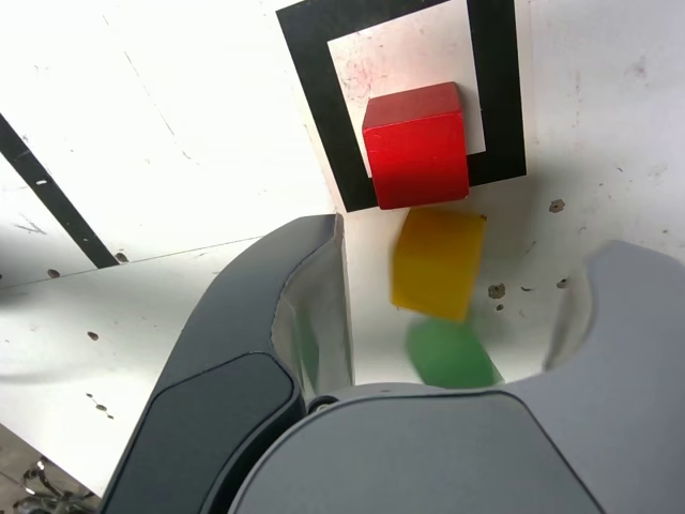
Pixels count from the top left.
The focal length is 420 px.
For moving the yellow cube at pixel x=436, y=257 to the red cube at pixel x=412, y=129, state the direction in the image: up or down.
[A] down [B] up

B

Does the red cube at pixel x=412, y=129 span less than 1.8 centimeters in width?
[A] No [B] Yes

A

